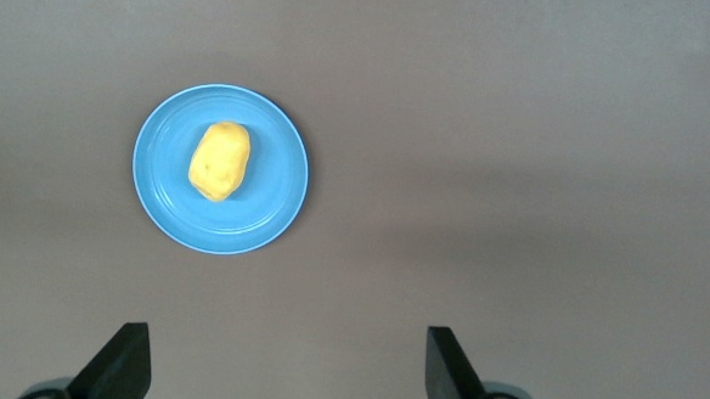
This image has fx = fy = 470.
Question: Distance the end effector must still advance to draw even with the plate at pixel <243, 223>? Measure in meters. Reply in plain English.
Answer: To be level with the plate at pixel <243, 223>, the gripper must still advance 0.394 meters.

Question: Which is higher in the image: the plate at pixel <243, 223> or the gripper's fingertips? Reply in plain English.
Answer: The plate at pixel <243, 223> is higher in the image.

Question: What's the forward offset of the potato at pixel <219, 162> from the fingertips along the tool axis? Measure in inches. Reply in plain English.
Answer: The remaining forward travel before the fingers are even with the potato at pixel <219, 162> is 13.6 inches.

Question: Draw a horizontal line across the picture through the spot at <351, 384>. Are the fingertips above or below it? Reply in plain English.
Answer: The fingertips appear above the spot at <351, 384> in the picture.

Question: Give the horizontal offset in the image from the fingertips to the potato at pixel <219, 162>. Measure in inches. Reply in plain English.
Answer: The left-right offset of the potato at pixel <219, 162> with respect to the end effector is 3.8 inches to the left.

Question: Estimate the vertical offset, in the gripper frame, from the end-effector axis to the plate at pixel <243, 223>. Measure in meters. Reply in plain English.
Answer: The gripper's vertical error to the plate at pixel <243, 223>, expressed in its own frame, is 0.055 meters down.

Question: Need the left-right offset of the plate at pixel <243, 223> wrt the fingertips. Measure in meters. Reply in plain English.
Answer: The left-right offset of the plate at pixel <243, 223> with respect to the end effector is 0.081 meters to the left.

